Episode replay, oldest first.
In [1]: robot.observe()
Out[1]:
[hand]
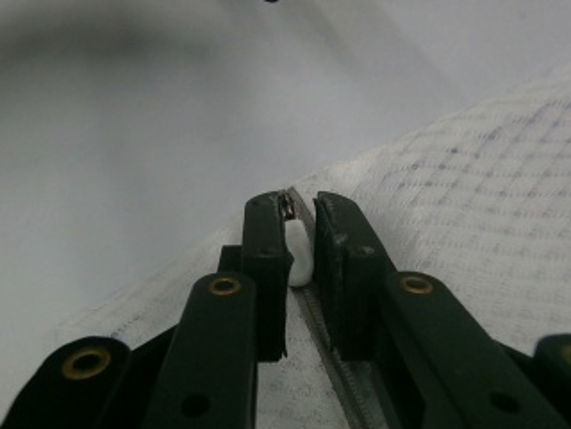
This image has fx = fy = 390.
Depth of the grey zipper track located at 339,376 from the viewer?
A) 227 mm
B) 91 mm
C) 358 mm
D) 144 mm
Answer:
B
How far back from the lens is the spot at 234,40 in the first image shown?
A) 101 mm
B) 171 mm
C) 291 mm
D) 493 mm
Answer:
B
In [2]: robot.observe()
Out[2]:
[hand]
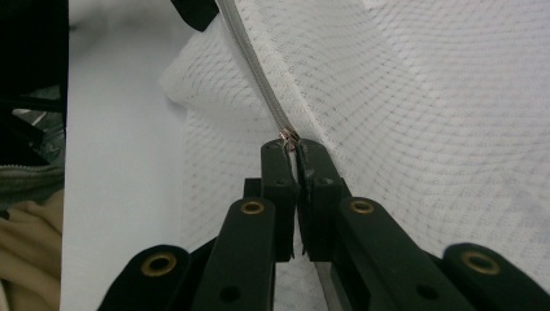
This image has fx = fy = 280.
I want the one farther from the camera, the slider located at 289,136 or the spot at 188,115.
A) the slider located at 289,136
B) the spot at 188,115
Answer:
B
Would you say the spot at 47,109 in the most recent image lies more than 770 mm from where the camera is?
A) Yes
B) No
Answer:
A
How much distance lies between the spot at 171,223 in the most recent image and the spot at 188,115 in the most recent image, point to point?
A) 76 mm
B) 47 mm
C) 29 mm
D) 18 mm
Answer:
A
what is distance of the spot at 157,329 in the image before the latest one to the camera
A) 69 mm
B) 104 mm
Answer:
B
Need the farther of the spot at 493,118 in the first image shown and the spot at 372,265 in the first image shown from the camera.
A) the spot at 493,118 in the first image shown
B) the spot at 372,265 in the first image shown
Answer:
A
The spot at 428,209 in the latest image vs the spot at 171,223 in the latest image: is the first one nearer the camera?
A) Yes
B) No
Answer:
A
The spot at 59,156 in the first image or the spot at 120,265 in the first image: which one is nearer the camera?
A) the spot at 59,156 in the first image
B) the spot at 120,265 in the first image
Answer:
B
